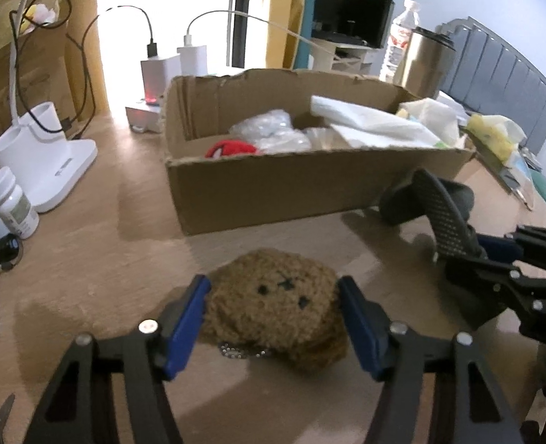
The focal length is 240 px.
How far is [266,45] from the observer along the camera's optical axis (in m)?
0.746

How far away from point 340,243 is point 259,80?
156 millimetres

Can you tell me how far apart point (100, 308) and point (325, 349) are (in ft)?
0.427

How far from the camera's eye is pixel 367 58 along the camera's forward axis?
1.313 m

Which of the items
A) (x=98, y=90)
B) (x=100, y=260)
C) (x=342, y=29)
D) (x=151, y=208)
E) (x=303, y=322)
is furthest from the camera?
(x=342, y=29)

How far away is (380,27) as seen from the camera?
1.160 metres

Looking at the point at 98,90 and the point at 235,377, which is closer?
the point at 235,377

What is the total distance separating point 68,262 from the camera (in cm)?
12.4

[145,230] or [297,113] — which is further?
[297,113]

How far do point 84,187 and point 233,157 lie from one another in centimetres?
17.3

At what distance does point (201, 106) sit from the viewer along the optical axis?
190 mm

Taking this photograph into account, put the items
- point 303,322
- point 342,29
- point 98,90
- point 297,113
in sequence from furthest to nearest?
point 342,29 > point 98,90 > point 297,113 > point 303,322

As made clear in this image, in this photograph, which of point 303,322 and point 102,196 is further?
point 102,196

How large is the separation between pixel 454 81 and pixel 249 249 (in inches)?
90.61

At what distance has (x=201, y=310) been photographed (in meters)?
0.101

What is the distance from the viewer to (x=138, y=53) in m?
0.853

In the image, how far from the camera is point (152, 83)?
0.204 metres

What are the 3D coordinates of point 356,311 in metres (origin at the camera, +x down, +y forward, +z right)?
(0.036, 0.088, 0.034)

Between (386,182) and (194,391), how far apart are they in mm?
178

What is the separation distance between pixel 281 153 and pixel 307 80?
5.60 inches

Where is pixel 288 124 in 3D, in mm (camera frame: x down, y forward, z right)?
(-78, 181, 12)

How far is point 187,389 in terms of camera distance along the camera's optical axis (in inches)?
3.69

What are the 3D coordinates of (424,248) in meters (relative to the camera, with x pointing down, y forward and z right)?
(0.022, 0.166, 0.123)
